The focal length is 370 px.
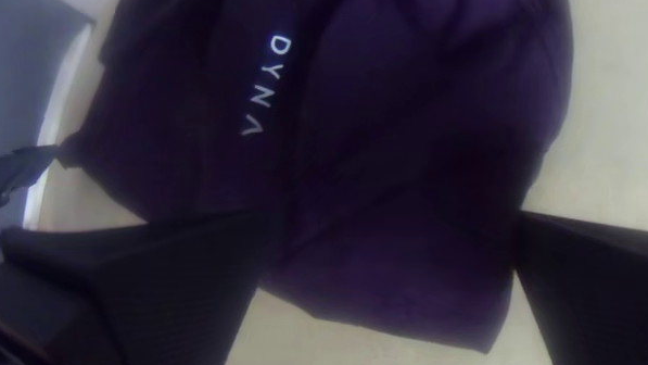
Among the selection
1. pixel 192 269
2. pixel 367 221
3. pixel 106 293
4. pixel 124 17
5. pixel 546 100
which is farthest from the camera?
pixel 124 17

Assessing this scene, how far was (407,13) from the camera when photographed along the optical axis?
143 mm

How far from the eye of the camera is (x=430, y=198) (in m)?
0.126

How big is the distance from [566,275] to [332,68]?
4.77 inches

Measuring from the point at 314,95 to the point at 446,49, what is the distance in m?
0.059

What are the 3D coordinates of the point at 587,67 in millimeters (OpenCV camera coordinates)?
(106, -44, 118)

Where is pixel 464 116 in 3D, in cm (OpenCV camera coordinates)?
(4.9, -2.3, 12.4)

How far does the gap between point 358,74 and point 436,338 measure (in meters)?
0.110

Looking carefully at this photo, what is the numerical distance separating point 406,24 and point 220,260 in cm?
11.7

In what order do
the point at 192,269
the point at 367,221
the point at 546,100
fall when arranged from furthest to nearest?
the point at 367,221 > the point at 546,100 > the point at 192,269

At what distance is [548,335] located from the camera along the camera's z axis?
0.250 feet

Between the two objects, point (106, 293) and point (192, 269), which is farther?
point (192, 269)

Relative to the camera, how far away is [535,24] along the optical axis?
11.2cm

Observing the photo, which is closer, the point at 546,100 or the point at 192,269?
the point at 192,269

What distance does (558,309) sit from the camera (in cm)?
7.1

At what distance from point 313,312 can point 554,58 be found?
14.7 centimetres

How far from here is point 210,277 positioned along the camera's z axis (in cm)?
8.0

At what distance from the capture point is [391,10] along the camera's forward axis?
147 millimetres

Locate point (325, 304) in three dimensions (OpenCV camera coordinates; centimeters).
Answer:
(-0.1, 4.9, 14.4)

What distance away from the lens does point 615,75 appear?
0.111m

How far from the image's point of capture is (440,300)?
11.6cm

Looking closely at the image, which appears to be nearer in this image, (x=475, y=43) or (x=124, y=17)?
(x=475, y=43)

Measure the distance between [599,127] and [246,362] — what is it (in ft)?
0.694
